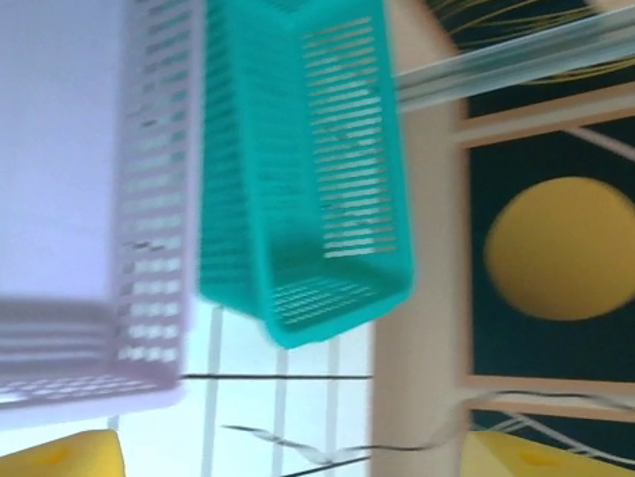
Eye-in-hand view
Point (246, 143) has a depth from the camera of 36.5 cm.
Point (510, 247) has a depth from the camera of 70.2 cm.
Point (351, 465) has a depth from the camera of 64.0 cm.
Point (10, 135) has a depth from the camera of 32.8 cm.
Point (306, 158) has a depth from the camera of 60.2 cm.
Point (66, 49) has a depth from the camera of 36.7 cm.
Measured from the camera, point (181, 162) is 35.8 cm away.
